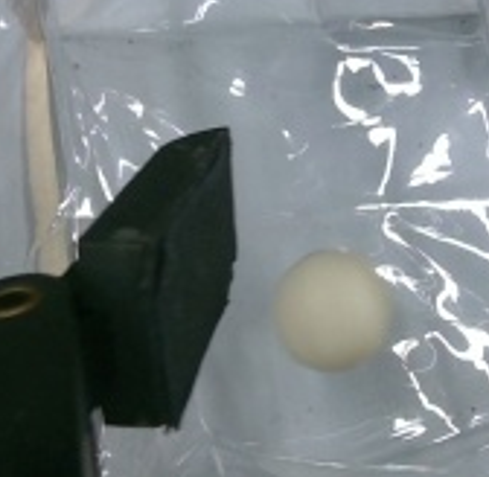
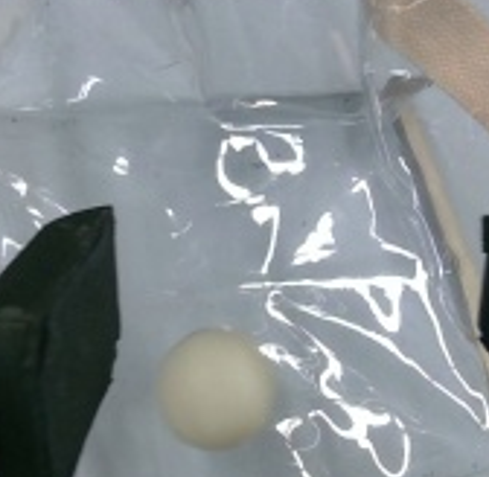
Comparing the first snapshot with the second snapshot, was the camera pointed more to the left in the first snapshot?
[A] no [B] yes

[B]

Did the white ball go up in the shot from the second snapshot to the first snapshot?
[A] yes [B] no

[A]

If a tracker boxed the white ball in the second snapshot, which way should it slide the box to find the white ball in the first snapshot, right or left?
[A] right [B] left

[A]

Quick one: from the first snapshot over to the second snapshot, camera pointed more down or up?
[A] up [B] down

[A]

